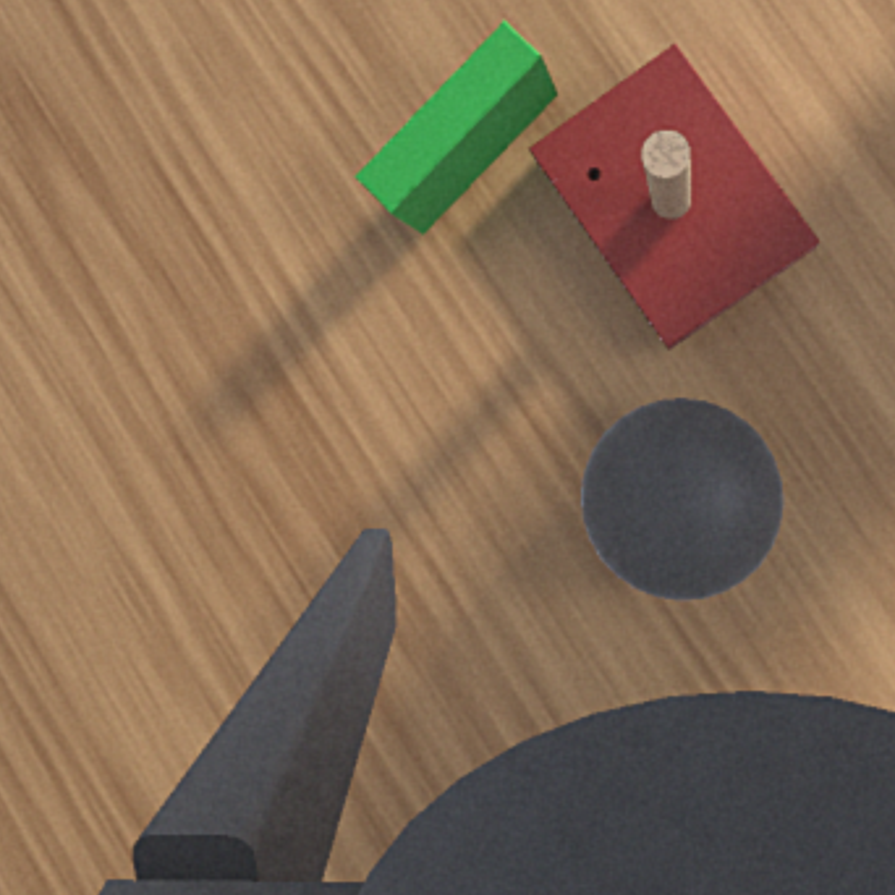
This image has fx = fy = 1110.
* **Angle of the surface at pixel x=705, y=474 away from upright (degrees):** 68°
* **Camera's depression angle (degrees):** 77°
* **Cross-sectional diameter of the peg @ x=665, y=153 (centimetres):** 1.2 centimetres
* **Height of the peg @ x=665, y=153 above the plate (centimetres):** 5.8 centimetres
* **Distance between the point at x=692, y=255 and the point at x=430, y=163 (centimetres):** 8.1 centimetres
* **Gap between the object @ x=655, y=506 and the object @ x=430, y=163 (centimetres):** 8.7 centimetres
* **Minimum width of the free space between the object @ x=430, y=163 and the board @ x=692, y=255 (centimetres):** 0.9 centimetres
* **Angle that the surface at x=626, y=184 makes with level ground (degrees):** 0°
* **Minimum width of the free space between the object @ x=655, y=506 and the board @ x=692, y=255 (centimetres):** 1.7 centimetres
